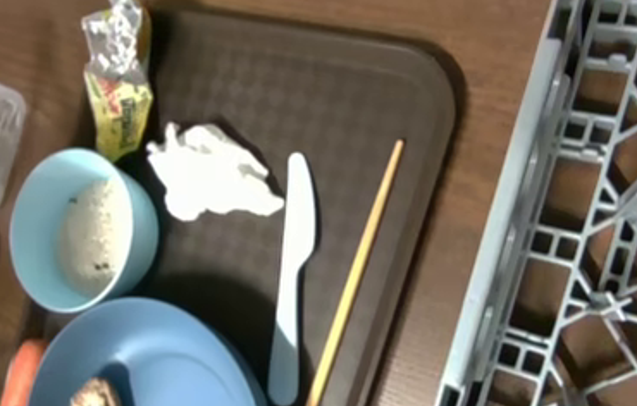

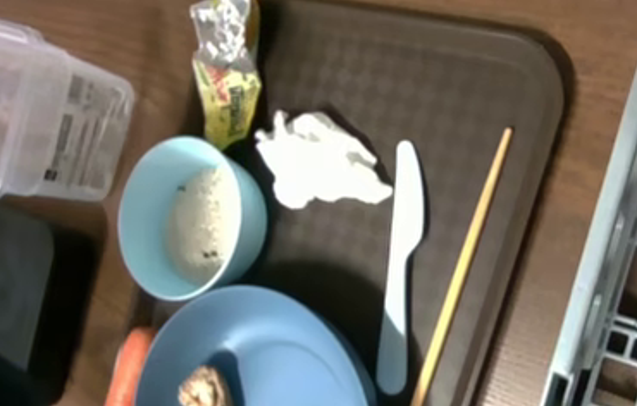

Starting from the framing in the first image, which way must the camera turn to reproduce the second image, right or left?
left

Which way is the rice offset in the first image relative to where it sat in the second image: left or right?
left

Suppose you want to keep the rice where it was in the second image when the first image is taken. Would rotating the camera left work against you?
no

